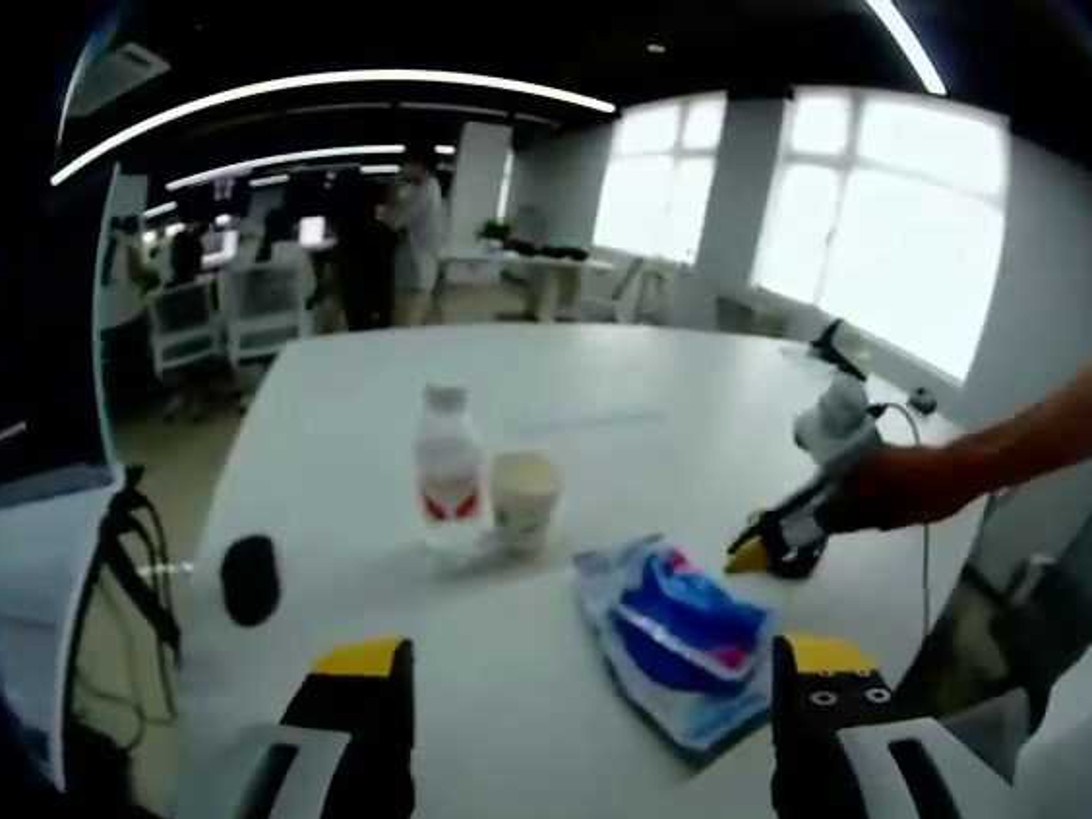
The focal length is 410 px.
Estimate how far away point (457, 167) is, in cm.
434.7
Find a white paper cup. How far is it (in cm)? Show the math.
Location: (527, 483)
Endpoints: (525, 452), (525, 552)
Span in the image = 552 − 452 = 100 px
Physical span ≈ 9.7 cm
Depth = focal length × physical span ÷ span in the image = 410 × 9.7 ÷ 100 = 39.8 cm
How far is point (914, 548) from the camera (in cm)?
49.6
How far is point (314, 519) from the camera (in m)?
0.37
